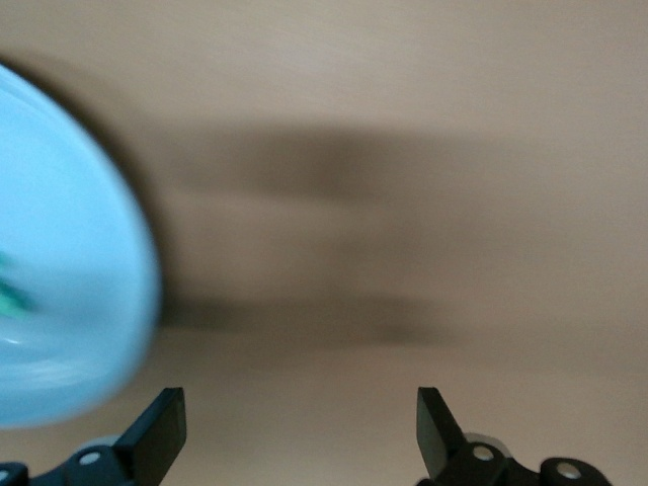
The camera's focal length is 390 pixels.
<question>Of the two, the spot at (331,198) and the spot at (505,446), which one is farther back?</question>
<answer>the spot at (505,446)</answer>
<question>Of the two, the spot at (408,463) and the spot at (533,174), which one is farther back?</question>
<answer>the spot at (408,463)</answer>
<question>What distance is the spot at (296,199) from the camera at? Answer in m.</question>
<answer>0.195 meters</answer>
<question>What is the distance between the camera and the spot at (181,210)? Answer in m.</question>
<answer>0.195 meters</answer>
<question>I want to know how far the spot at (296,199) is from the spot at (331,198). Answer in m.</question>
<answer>0.018 meters</answer>
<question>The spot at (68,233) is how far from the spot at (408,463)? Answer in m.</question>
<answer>0.247 meters</answer>
